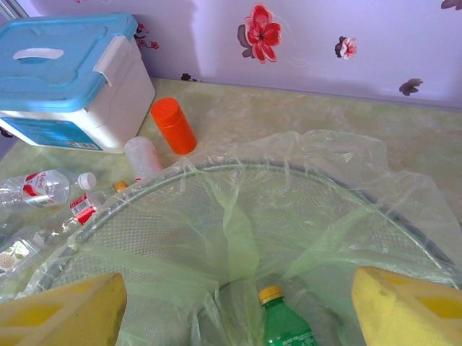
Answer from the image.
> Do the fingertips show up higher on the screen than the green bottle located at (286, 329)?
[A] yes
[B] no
A
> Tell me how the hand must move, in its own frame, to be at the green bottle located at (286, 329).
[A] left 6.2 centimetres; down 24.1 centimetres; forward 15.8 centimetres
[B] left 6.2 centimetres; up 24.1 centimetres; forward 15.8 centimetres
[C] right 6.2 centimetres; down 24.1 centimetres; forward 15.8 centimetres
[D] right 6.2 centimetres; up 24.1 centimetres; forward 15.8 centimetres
C
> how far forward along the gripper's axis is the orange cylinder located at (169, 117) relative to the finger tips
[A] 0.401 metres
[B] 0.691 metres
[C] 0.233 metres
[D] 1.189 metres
A
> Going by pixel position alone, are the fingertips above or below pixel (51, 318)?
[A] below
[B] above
B
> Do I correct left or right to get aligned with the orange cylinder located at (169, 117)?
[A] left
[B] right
A
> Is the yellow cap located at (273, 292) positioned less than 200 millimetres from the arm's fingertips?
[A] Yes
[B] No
B
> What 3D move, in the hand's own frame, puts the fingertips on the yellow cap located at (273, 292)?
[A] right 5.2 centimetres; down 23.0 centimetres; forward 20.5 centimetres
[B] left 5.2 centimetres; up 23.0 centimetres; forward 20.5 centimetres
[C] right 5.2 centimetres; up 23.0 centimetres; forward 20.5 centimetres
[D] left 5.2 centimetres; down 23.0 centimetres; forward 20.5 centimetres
A
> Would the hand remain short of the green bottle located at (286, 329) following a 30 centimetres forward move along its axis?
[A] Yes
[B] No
B
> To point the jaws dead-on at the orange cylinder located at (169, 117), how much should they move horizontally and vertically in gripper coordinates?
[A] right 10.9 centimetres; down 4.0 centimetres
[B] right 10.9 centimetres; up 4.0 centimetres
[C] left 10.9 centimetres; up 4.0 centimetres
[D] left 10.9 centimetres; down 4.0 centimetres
D
